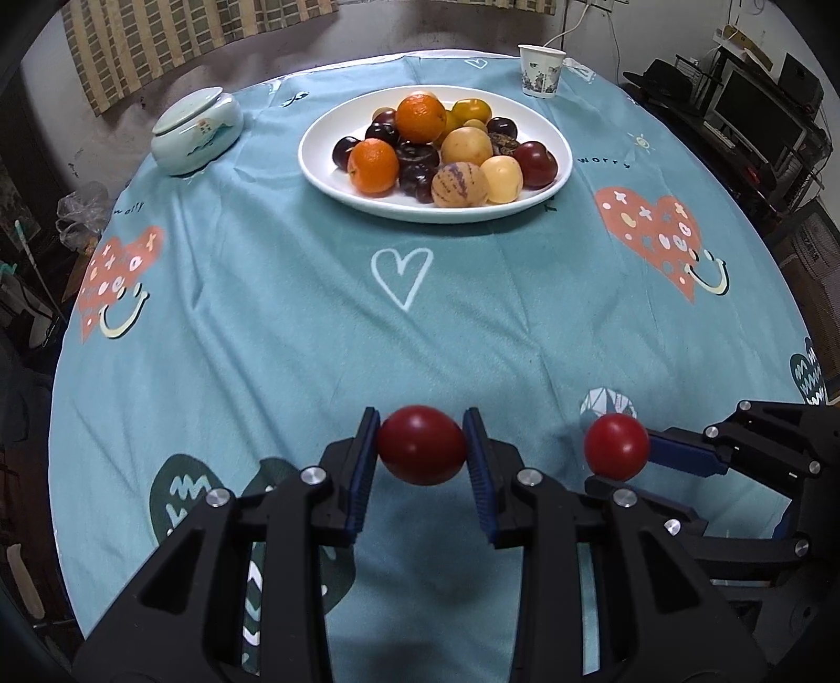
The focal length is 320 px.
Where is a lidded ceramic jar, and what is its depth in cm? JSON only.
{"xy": [196, 131], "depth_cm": 25.5}
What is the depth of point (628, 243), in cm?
23.2
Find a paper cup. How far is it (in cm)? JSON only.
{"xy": [541, 71], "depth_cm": 32.6}
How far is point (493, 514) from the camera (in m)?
0.07
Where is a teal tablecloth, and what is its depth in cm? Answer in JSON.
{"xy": [293, 335], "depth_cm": 19.6}
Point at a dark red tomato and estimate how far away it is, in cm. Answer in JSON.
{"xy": [422, 445], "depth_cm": 10.2}
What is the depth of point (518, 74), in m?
0.39
